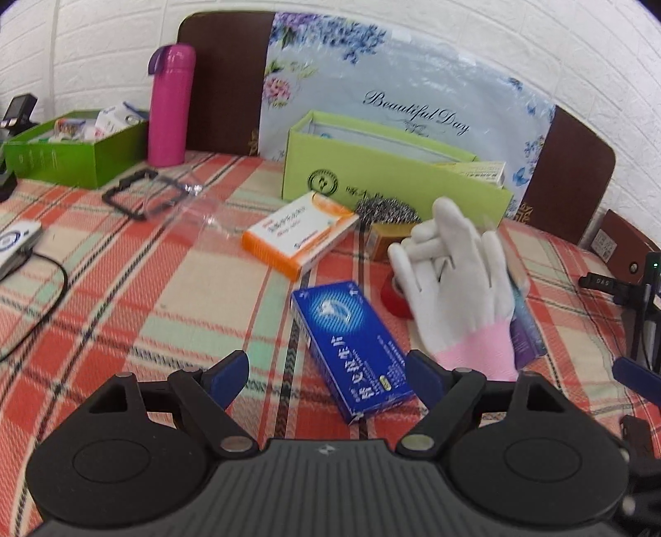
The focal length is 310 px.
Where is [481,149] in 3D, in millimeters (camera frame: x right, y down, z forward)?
(259, -216, 432)

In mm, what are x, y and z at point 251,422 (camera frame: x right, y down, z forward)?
(-45, 86, 166)

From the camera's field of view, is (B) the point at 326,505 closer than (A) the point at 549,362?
Yes

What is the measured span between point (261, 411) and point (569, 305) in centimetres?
41.5

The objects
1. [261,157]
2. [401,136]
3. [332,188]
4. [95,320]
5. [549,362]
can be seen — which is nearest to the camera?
[95,320]

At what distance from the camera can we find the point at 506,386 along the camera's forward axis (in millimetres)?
84

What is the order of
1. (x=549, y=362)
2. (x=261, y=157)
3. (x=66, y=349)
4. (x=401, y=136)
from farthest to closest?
(x=261, y=157) > (x=401, y=136) > (x=549, y=362) > (x=66, y=349)

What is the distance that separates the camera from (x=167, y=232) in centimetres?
28.0

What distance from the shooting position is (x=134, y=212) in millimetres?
284

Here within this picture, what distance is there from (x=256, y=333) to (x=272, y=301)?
0.117 feet

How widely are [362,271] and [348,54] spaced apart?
0.33 meters

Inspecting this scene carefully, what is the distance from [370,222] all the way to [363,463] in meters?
0.29

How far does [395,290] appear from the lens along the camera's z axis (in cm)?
25.9

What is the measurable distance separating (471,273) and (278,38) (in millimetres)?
418

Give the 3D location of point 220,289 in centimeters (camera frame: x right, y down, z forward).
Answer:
(-8.6, 0.9, 24.2)

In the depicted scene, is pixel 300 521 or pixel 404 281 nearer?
pixel 300 521

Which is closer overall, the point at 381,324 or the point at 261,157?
the point at 381,324

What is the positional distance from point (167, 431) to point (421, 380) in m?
0.10

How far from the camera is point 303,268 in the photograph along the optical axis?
265mm

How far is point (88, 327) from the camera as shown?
180mm

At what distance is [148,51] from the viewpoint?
36.6cm

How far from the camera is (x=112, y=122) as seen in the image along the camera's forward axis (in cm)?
37.5

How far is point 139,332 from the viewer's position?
0.19m
